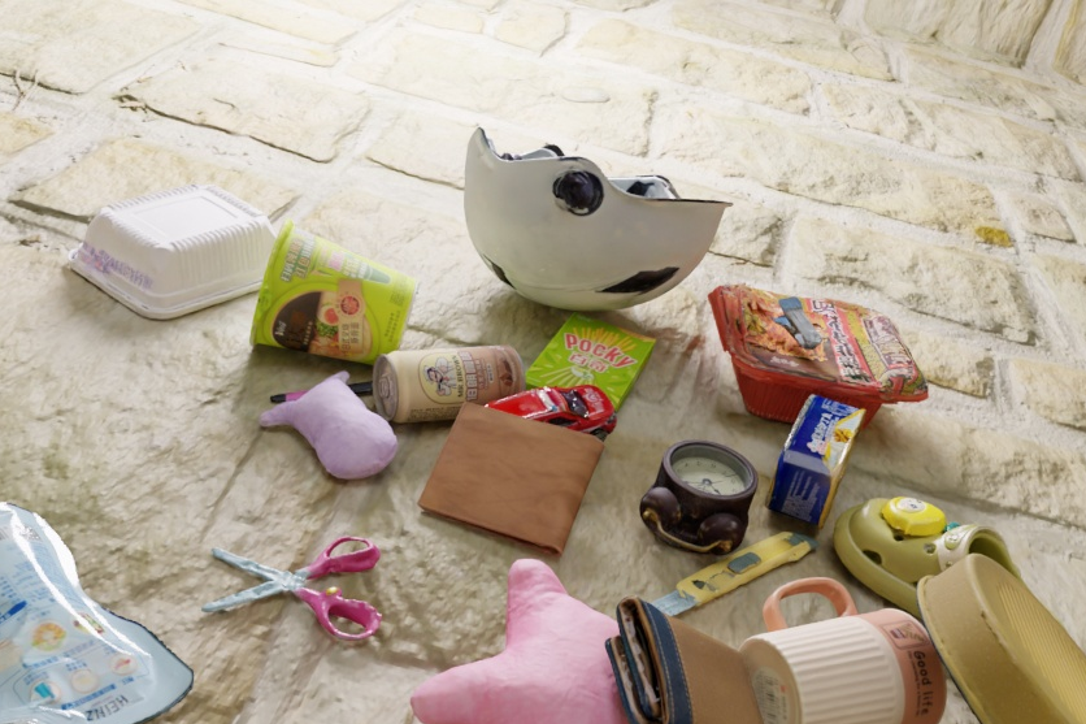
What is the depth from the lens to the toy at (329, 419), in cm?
91.4
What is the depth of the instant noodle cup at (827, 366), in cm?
110.9
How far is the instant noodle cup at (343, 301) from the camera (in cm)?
101.2
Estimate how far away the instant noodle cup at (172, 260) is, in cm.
109.1
